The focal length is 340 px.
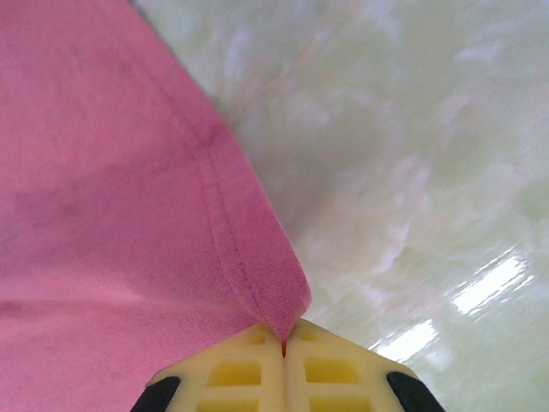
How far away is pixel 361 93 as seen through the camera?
135 millimetres

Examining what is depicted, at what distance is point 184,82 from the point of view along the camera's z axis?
15.2cm

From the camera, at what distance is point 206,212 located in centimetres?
15.1

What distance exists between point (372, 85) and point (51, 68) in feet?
0.506

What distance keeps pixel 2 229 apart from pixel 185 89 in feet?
0.427

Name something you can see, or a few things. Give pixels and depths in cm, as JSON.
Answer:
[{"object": "pink t-shirt", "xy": [129, 215], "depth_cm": 16.0}]

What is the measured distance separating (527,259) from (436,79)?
0.254ft

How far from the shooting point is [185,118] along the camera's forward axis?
153 mm

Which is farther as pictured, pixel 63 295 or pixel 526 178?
pixel 63 295

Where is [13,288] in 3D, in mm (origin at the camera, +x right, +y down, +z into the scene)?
(-139, 43, 174)

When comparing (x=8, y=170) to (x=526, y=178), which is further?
(x=8, y=170)

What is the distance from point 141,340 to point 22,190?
0.103 m

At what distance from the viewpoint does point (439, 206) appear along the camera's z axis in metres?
0.132

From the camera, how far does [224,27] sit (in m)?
0.145

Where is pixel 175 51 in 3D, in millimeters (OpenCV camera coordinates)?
(-46, -71, 152)

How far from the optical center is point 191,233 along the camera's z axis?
15.1 centimetres

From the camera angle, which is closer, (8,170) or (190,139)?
(190,139)

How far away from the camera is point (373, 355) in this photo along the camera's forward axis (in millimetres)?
70
